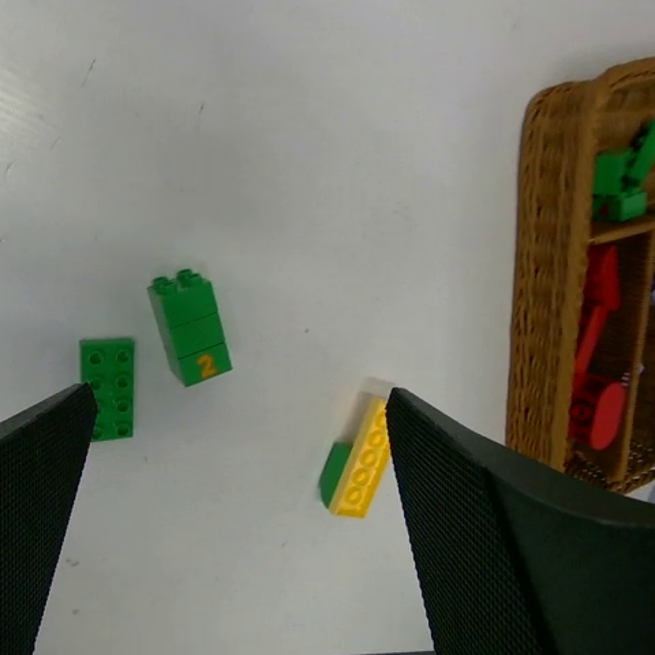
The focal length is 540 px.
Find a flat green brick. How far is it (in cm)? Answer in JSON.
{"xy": [108, 389], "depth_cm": 32.0}
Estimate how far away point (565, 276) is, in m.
0.414
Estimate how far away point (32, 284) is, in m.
0.295
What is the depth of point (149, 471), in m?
0.357
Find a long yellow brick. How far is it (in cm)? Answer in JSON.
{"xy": [362, 461], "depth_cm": 40.1}
